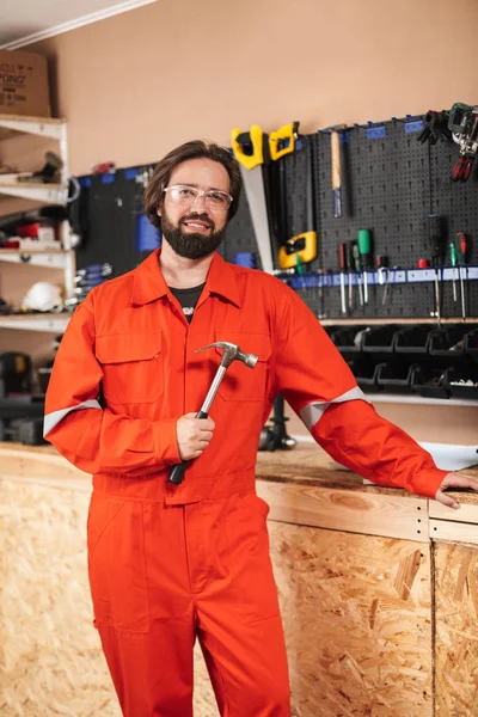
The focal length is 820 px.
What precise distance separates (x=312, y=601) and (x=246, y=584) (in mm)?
482

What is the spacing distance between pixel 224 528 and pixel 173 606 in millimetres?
226

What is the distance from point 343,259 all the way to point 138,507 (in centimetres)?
153

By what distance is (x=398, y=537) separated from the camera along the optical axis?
2.28 metres

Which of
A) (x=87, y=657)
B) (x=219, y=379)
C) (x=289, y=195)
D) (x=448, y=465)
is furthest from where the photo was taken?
(x=289, y=195)

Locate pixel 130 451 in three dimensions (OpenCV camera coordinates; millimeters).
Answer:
(-258, 221, 1957)

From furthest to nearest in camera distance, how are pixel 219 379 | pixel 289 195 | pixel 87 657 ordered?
pixel 289 195 → pixel 87 657 → pixel 219 379

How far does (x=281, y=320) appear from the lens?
218 cm

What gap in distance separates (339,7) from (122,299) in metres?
1.75

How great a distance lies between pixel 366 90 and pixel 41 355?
2.24m

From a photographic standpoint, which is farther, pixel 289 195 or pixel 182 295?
pixel 289 195

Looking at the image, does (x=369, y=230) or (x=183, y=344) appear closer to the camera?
(x=183, y=344)

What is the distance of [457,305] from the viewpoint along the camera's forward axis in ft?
9.74

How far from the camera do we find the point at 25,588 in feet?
9.99

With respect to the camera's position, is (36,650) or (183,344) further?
(36,650)

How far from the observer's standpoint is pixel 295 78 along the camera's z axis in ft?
11.1

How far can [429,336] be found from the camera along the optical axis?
272 cm

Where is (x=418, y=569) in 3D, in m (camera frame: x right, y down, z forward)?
(0.49, 0.57, 2.23)

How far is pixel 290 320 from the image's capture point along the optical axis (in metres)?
2.18

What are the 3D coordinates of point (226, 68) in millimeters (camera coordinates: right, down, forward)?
(-55, -1267, 3590)

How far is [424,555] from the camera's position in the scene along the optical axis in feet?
7.32

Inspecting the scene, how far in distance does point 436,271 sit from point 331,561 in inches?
46.3

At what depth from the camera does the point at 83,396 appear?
2.07 metres
